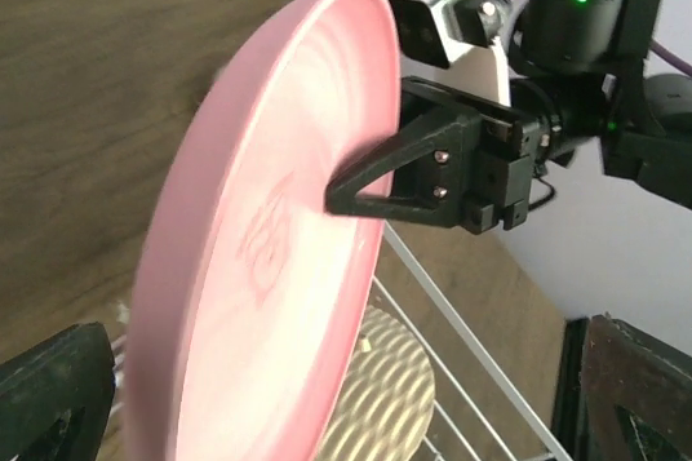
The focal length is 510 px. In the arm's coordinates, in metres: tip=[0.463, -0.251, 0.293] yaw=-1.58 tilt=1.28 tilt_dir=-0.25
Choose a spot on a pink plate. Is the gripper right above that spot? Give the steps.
Pink plate: pixel (253, 283)
Spot straight below the gripper: below the picture
Gap right in the picture ≈ 0.018 m
Gap up in the picture ≈ 0.059 m
Picture right, in the arm's axes = (cos(yaw), sin(yaw)) = (cos(-1.58), sin(-1.58)) = (-0.009, -1.000)
Picture up, in the arm's axes = (-sin(yaw), cos(yaw)) = (1.000, -0.009)
Move = gap right × picture right + gap up × picture up = 0.018 × (-0.009, -1.000) + 0.059 × (1.000, -0.009) = (0.059, -0.019) m
Target = tip + move = (0.463, -0.251) + (0.059, -0.019) = (0.522, -0.270) m
Length of the move = √(0.059² + (-0.019)²) = 0.062 m
Lined up (within 0.02 m)? 0.062 ≥ 0.02, so no
